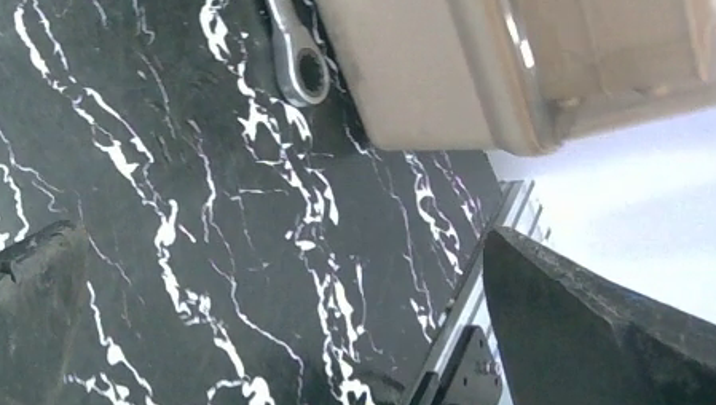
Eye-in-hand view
> How far from the spot at (109, 182) is the spot at (107, 62) (mm)?
Approximately 51mm
> Which is further into the scene, the spot at (109, 182) or the spot at (651, 255)?
The spot at (651, 255)
> Which is farther away in this picture, the spot at (442, 334) or the spot at (107, 62)?
The spot at (442, 334)
> Which one is more distant from the lens: the spot at (512, 121) or the spot at (112, 39)?
The spot at (512, 121)
> From the camera's point of view, is the spot at (546, 80) more than 200mm away? Reply YES or NO.
YES
> How far are the spot at (546, 80) and the spot at (512, 121) from each other (mm)?
Approximately 30mm
> The spot at (112, 39) from the spot at (651, 255), distance (mm)?
Approximately 572mm
